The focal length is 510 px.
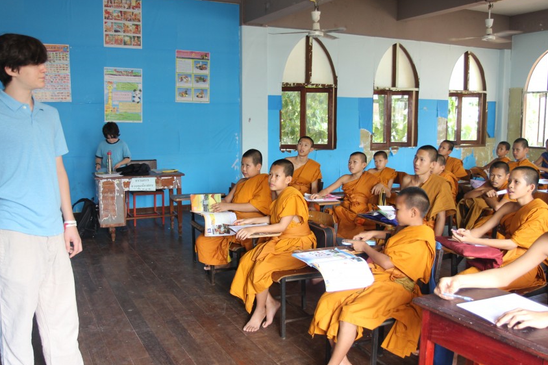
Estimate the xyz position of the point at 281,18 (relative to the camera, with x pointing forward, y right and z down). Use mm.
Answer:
(7670, 114, -2487)

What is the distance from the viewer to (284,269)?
3228 mm

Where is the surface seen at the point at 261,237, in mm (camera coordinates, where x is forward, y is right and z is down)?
(3708, -91, 399)

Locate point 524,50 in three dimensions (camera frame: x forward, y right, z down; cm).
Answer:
(988, 495, -260)

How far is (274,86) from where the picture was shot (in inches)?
308

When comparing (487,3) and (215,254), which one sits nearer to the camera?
(215,254)

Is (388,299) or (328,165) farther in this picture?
(328,165)

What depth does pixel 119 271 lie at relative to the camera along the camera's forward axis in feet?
14.8

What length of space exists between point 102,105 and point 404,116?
17.5 feet

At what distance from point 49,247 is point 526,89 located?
1003 cm

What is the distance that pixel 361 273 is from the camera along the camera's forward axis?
2.44 metres

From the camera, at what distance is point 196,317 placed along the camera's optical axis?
11.4 feet

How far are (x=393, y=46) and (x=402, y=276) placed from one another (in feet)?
23.2

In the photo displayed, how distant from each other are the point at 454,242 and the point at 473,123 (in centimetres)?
804

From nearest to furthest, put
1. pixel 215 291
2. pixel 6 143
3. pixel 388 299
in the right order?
pixel 6 143, pixel 388 299, pixel 215 291

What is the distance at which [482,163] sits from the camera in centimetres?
1024

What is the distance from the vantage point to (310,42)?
8115mm

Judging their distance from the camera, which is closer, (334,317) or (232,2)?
(334,317)

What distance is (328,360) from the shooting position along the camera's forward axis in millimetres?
2750

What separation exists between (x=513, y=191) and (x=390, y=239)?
3.56 feet

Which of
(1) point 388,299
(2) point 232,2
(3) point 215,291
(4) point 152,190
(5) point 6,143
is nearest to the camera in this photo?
(5) point 6,143

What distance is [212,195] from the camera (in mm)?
4103

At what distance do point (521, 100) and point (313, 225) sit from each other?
819 centimetres
